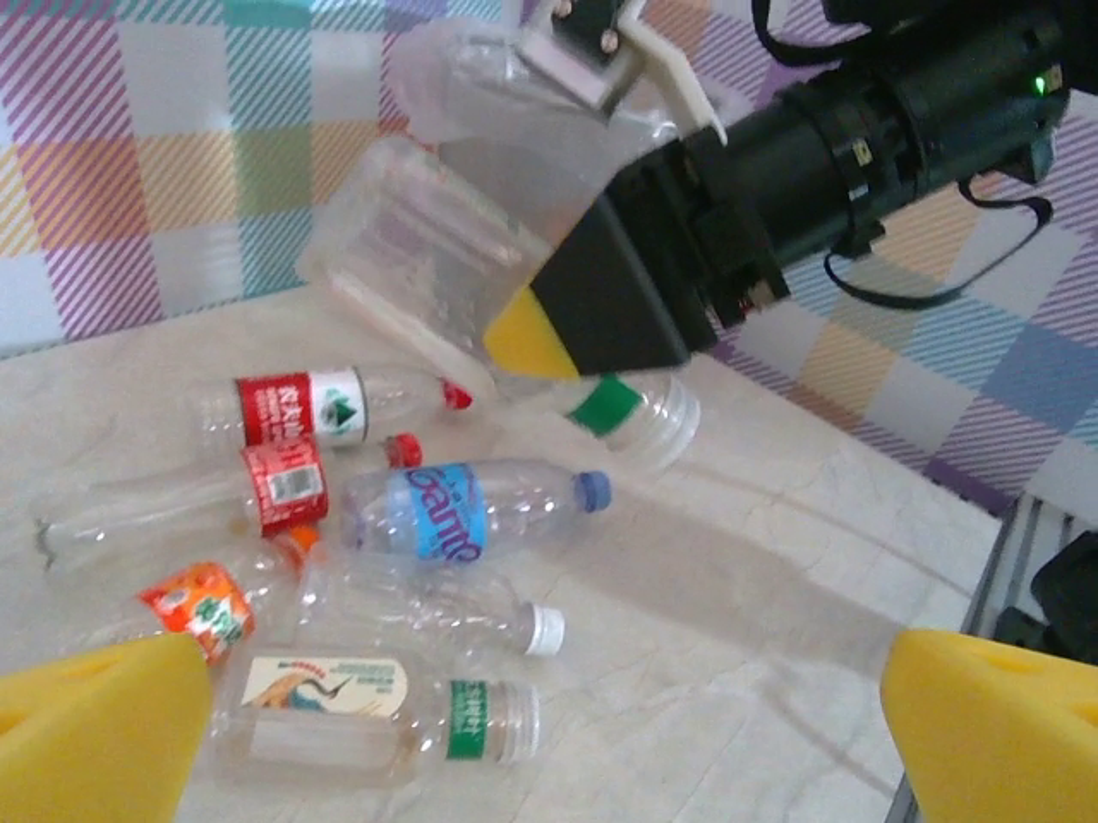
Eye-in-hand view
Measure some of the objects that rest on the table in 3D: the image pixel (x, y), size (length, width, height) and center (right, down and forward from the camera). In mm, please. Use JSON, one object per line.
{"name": "clear plastic bottle", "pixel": [470, 611], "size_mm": [157, 51, 44], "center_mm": [-71, 125, 422]}
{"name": "clear plastic bottle", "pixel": [453, 511], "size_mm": [195, 56, 72], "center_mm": [-44, 75, 475]}

